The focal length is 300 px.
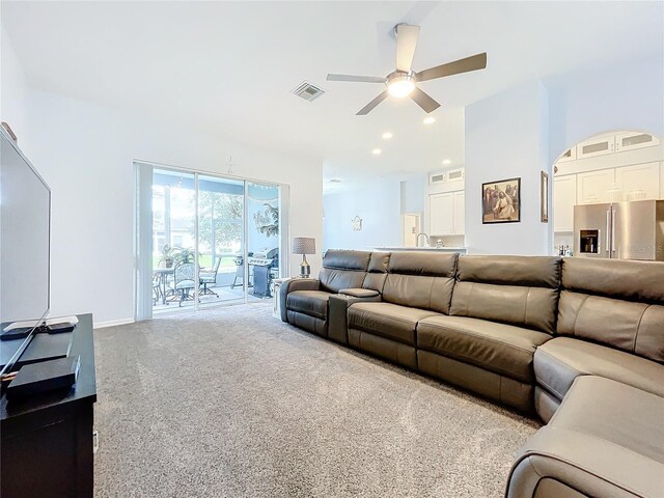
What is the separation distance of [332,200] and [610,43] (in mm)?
8396

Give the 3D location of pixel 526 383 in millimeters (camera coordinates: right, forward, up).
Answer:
(1198, 1852, -827)

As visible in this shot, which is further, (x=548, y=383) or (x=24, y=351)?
(x=548, y=383)

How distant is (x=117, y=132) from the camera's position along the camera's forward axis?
4148 millimetres

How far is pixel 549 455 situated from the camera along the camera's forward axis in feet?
2.73

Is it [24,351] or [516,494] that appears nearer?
[516,494]

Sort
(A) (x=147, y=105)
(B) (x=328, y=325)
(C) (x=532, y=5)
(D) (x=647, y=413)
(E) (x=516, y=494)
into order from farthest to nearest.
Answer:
(A) (x=147, y=105) > (B) (x=328, y=325) > (C) (x=532, y=5) > (D) (x=647, y=413) > (E) (x=516, y=494)

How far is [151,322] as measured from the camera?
4223mm

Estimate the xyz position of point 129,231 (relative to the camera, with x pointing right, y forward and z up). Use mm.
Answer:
(-2841, 4211, 240)

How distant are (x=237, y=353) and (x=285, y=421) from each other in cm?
135

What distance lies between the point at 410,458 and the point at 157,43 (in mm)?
3777

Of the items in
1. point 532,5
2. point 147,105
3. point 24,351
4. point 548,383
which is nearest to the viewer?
point 24,351

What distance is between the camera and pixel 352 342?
3045 mm

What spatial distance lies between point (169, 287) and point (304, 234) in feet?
8.87

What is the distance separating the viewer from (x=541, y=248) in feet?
11.6

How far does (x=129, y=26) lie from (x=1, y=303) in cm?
259

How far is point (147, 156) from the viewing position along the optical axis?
174 inches

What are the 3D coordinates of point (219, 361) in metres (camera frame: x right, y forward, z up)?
(-1.05, 2.80, -1.05)

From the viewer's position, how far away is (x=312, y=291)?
13.4ft

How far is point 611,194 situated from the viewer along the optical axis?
4664mm

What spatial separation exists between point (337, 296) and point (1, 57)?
11.9 feet

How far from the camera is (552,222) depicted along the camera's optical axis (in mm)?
3814

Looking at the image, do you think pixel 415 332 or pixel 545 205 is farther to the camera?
pixel 545 205
